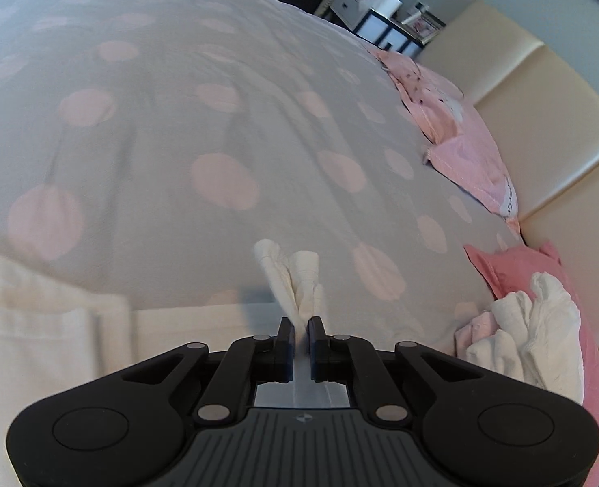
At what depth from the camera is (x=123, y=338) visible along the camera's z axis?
16.7 cm

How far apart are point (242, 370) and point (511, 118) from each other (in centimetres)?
112.6

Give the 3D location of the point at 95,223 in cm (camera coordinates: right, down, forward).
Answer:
(-15.6, -1.7, 19.6)

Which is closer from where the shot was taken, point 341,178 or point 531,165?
point 341,178

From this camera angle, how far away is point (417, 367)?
77 mm

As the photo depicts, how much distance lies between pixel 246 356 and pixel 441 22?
1.69m

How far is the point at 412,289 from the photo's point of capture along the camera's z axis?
34.0 cm

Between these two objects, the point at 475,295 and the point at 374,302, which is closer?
the point at 374,302

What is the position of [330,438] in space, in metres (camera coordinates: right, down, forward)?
(0.006, 0.038, 0.050)

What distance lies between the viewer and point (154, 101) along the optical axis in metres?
0.29

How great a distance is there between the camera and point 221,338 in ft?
0.67

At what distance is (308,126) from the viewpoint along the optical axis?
41.0 cm

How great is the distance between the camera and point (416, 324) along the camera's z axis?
31.3 centimetres

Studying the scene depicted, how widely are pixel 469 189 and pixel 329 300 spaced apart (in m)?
0.54

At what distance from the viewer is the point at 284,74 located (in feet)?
1.55

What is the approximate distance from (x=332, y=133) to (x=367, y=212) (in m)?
0.15

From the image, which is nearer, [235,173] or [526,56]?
[235,173]

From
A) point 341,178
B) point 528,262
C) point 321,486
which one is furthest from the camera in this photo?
point 528,262

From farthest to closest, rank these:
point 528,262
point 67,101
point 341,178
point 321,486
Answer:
point 528,262, point 341,178, point 67,101, point 321,486

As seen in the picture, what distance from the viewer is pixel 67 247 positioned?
17.4cm

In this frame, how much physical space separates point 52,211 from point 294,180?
0.803 feet

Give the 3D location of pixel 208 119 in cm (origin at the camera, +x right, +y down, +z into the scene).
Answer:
(-10.4, -14.3, 31.9)

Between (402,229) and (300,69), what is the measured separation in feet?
1.21
